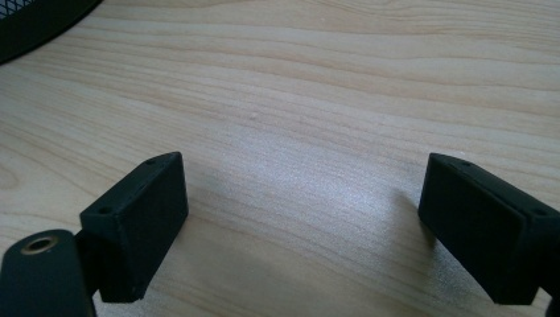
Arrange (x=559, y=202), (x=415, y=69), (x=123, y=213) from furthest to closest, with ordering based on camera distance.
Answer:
(x=415, y=69)
(x=559, y=202)
(x=123, y=213)

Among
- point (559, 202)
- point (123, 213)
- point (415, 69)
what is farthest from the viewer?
point (415, 69)

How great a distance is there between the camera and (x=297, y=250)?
3.73 inches

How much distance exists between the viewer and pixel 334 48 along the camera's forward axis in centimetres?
13.7

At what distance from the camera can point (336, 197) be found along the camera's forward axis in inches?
4.06

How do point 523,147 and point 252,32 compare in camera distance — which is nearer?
point 523,147

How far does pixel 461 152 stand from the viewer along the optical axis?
0.11 metres

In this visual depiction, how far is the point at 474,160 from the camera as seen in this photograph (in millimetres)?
110

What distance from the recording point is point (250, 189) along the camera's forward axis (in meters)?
0.10

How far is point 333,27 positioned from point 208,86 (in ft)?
0.23

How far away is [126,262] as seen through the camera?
62 millimetres

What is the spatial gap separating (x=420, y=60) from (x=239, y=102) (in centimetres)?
8.7

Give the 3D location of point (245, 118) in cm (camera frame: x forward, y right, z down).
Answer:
(11.8, -1.4, -1.6)

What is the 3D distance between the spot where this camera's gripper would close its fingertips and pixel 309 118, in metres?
0.02

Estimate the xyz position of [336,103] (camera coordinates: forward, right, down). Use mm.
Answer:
(122, 24, -23)

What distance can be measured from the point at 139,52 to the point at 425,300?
15.3cm

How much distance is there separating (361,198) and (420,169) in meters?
0.03

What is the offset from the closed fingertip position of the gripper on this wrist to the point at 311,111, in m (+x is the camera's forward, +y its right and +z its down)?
(0.008, 0.004, -0.026)

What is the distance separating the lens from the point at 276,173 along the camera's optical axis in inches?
4.22

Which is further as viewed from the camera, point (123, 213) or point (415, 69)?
point (415, 69)

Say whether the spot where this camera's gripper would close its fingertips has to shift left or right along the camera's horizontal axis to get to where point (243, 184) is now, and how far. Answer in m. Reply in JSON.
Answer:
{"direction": "left", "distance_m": 0.022}

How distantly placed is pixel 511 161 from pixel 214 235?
0.12 metres

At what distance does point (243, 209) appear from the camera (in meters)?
0.10

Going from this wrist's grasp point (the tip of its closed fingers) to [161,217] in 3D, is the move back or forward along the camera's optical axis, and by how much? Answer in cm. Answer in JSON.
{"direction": "back", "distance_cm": 3.8}

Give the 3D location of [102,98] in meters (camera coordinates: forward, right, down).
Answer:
(0.122, -0.076, -0.026)

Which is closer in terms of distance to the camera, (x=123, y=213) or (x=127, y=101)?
(x=123, y=213)

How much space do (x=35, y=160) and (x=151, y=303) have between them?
7.3 centimetres
